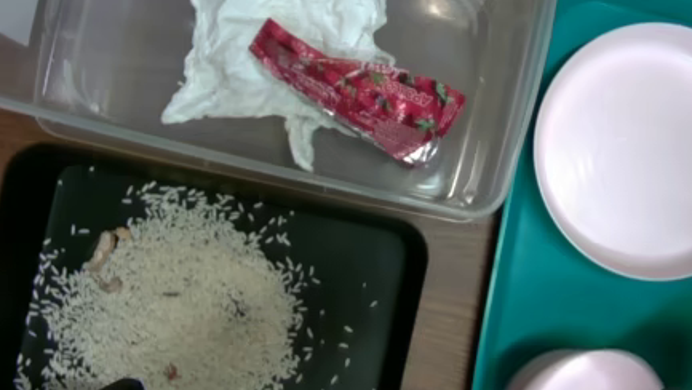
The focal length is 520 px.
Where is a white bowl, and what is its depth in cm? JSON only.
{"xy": [657, 138], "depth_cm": 39.1}
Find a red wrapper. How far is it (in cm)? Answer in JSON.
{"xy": [401, 109], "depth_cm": 33.8}
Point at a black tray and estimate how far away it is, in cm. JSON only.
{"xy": [365, 250], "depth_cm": 37.5}
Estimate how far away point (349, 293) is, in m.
0.37
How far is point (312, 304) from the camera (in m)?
0.37
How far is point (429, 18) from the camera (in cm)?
37.8
